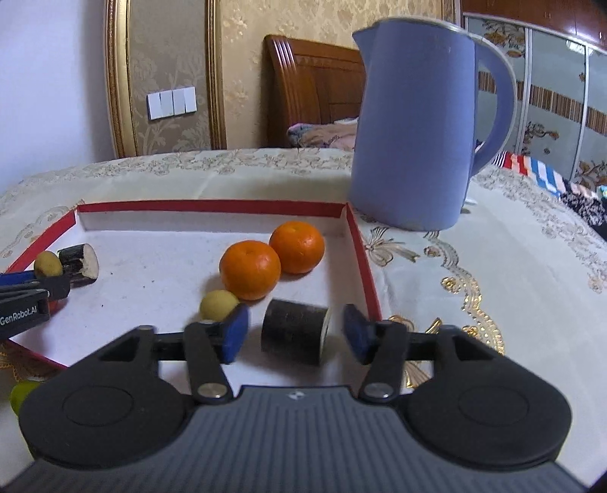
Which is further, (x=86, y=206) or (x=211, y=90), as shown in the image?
(x=211, y=90)

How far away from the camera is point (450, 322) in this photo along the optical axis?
7.11 inches

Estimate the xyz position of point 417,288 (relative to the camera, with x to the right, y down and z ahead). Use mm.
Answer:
(100, 39, 214)

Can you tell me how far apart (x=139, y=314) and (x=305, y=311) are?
137 millimetres

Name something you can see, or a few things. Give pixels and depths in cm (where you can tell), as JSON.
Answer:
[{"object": "small yellow fruit", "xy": [219, 304], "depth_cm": 15.9}, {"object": "small green fruit", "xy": [21, 394]}, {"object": "tall blue kettle", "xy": [418, 132], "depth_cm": 25.4}]

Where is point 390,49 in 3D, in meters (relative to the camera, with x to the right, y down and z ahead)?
(0.098, -0.195, 0.231)

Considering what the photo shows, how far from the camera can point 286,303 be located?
135mm

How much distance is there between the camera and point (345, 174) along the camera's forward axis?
43.4 centimetres

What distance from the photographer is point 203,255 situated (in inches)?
9.72

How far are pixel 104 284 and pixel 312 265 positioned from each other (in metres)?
0.186

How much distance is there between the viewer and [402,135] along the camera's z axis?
0.864 ft

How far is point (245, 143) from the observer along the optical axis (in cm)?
113.3

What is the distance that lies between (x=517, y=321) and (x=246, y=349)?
214 mm

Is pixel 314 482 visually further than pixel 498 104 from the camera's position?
No

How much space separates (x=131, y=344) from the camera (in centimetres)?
7.7

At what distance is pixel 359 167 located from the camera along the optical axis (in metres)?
0.322

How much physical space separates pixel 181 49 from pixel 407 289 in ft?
3.306

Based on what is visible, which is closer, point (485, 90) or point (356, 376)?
point (356, 376)
